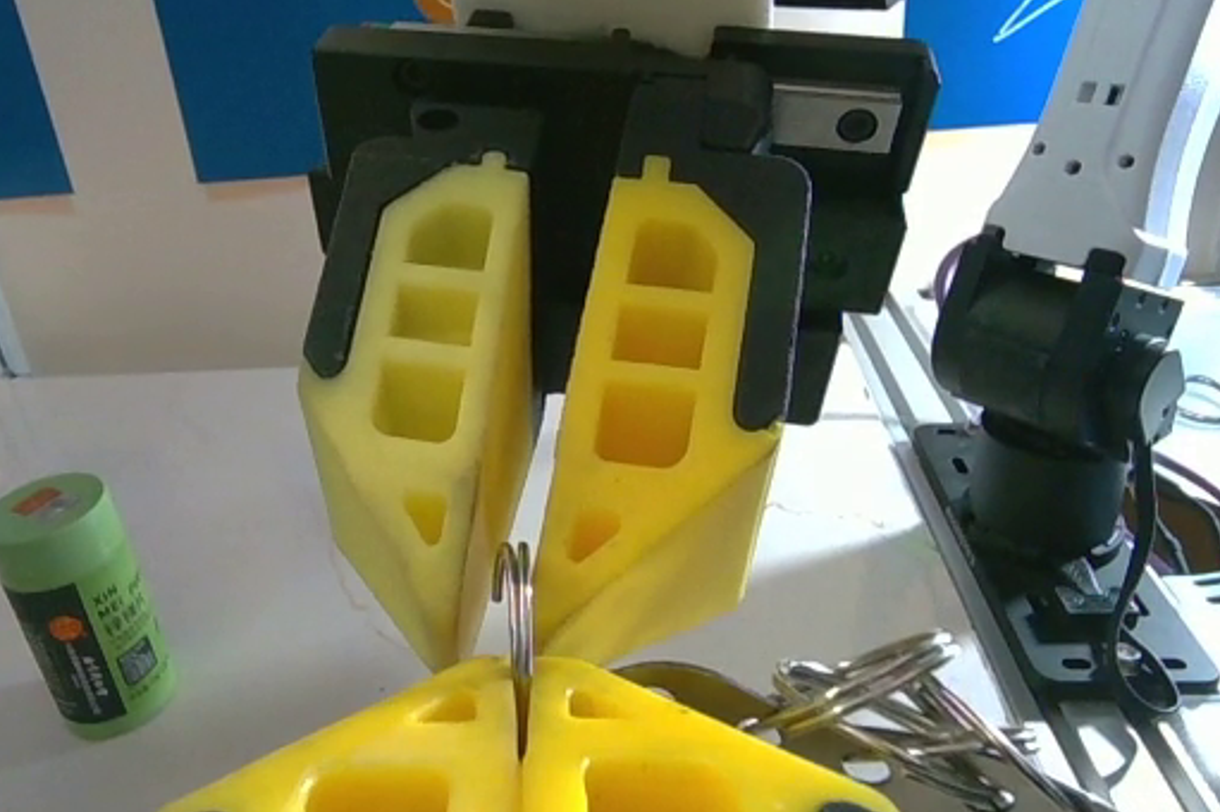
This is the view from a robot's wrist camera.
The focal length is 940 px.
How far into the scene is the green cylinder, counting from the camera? approximately 14.7in
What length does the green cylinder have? approximately 4.5in
